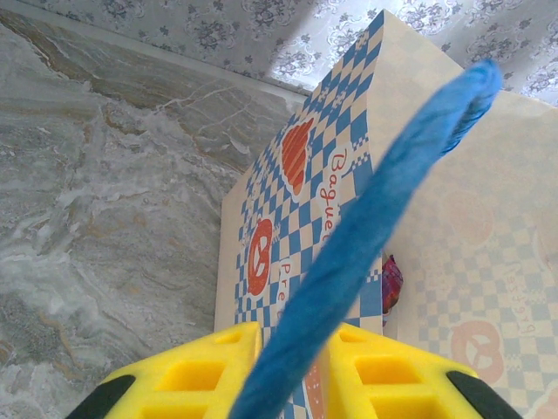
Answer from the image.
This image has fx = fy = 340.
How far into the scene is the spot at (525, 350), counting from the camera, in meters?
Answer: It's about 0.25 m away.
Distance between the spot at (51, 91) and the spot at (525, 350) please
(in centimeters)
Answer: approx 51 cm
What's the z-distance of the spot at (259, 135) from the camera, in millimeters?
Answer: 460 mm.
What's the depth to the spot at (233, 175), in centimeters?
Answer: About 43 cm from the camera.
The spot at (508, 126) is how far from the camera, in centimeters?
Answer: Looks like 24 cm.
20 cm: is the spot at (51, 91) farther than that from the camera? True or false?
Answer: True.
